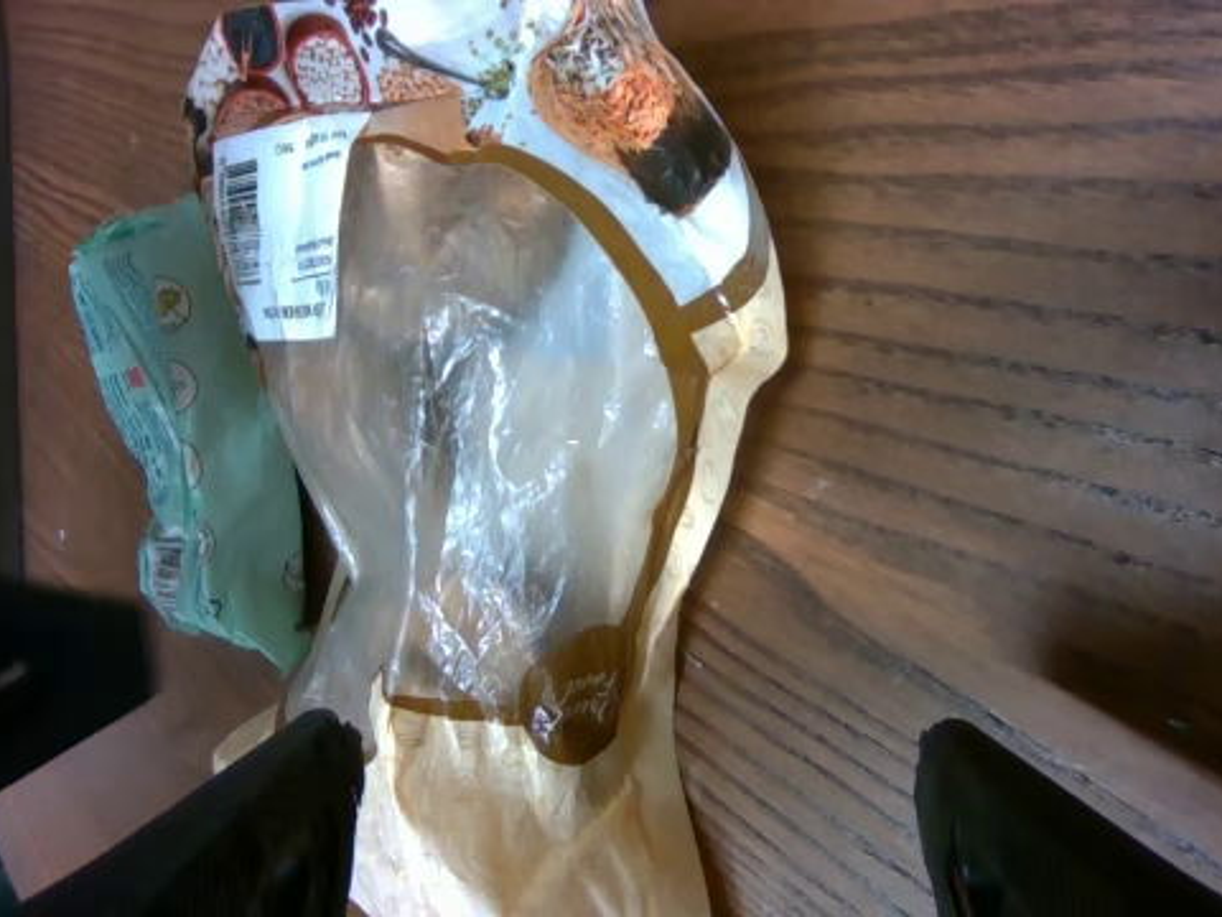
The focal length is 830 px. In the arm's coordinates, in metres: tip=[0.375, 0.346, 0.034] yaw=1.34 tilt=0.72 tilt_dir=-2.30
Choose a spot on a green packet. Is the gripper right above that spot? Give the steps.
Green packet: at (220, 548)
Going straight down, the gripper lands at: (818, 660)
Offset right in the picture ≈ -0.151 m
Offset up in the picture ≈ -0.001 m
Picture right, in the arm's axes = (cos(yaw), sin(yaw)) = (cos(1.34), sin(1.34)) = (0.229, 0.973)
Picture up, in the arm's axes = (-sin(yaw), cos(yaw)) = (-0.973, 0.229)
Move = offset right · picture right + offset up · picture up = -0.151 · (0.229, 0.973) + (-0.001) · (-0.973, 0.229) = (-0.034, -0.147) m
Goal = tip + move = (0.375, 0.346) + (-0.034, -0.147) = (0.341, 0.199) m
Distance to move = √((-0.034)² + (-0.147)²) = 0.151 m
Lined up (within 0.02 m)? 0.151 ≥ 0.02, so no
